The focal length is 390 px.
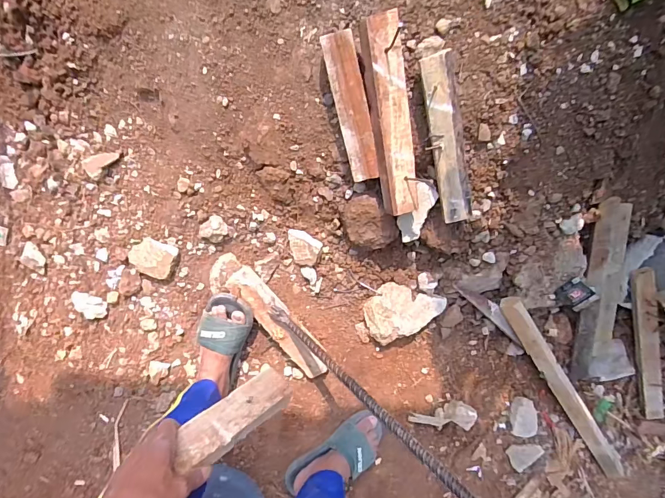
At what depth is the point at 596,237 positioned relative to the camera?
897 mm

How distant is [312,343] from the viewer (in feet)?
2.489

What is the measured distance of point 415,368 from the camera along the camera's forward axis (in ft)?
3.269

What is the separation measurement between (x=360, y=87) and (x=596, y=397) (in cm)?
100.1

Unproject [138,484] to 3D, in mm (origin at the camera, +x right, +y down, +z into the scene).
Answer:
(-207, 252, 404)

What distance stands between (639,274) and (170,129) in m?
1.103

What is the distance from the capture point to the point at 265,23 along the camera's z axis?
70.5cm

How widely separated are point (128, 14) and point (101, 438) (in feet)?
3.056

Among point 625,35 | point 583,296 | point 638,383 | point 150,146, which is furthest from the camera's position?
point 638,383

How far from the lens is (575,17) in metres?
0.662

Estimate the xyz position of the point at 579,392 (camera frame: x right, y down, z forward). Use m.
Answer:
(0.640, 0.373, 1.026)

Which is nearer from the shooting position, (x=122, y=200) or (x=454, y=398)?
(x=122, y=200)

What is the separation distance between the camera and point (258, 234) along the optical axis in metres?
0.854

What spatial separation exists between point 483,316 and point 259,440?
2.070 feet

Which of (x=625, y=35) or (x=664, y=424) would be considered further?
(x=664, y=424)

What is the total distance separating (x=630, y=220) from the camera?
902mm

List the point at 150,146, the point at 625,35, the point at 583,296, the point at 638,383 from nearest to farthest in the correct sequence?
the point at 625,35
the point at 150,146
the point at 583,296
the point at 638,383

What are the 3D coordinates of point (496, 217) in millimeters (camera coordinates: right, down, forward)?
(348, -66, 837)

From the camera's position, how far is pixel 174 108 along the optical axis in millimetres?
774

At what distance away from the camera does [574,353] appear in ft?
3.365

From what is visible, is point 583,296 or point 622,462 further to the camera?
point 622,462

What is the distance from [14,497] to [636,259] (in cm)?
158.4

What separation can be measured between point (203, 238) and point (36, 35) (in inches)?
21.04
